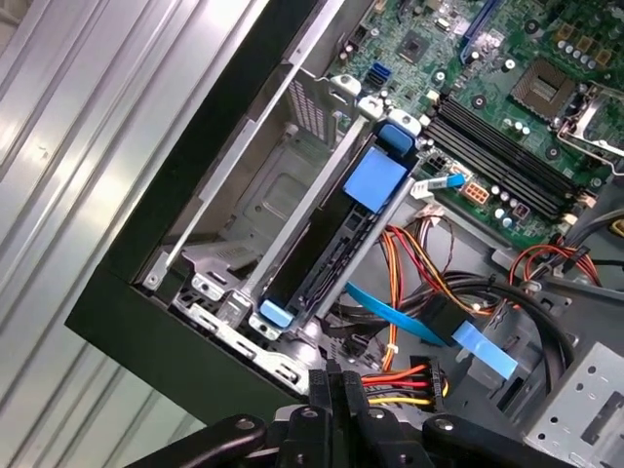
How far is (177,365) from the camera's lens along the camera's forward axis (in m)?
0.183

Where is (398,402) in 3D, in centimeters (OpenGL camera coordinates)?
(3.7, -7.1, -16.6)

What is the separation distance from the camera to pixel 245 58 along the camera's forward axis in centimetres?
17.5

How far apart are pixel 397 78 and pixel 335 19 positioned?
7.7 cm

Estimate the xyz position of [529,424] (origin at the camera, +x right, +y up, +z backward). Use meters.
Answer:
(0.108, -0.092, -0.189)

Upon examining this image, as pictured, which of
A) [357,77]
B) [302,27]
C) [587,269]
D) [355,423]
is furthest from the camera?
[357,77]

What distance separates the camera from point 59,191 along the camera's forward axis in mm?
362

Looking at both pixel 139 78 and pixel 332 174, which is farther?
pixel 139 78

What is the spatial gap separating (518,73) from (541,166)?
81 millimetres

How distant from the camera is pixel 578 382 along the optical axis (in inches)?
7.24

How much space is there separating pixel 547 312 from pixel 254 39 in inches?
9.66

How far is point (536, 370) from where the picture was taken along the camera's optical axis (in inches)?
12.89

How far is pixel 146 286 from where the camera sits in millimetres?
187

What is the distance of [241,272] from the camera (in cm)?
25.2

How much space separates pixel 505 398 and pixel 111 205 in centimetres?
39.7

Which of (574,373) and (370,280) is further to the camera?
(370,280)

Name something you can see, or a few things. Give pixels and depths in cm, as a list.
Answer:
- disk [327, 255]: 19.7 cm

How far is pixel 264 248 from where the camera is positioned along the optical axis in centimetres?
34.8
